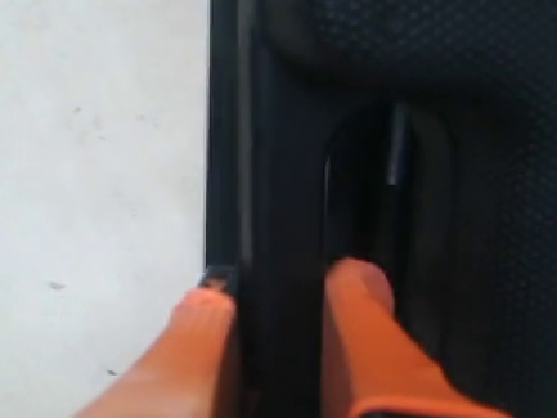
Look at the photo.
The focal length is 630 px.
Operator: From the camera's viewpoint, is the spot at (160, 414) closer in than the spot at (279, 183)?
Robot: yes
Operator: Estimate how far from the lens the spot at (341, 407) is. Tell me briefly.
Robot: That's 0.083 m.
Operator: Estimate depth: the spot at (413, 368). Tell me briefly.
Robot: Maybe 0.084 m.
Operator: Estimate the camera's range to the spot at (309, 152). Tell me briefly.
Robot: Around 0.096 m.
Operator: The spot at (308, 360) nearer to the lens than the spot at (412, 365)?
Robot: no
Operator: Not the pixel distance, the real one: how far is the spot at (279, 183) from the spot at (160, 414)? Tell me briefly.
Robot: I'd say 0.037 m.
